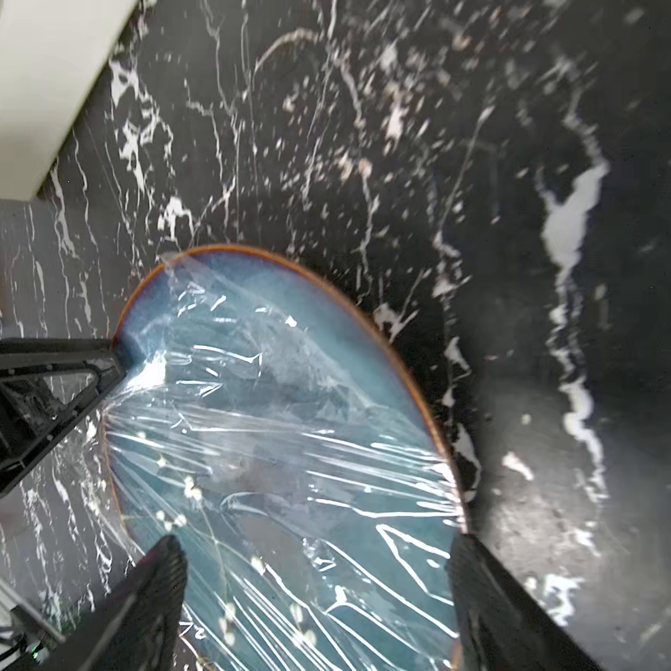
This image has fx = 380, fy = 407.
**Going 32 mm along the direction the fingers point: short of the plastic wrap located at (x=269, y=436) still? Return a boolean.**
True

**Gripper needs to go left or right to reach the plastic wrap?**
Left

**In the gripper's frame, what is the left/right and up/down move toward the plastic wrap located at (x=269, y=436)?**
Left: 24 mm, down: 27 mm

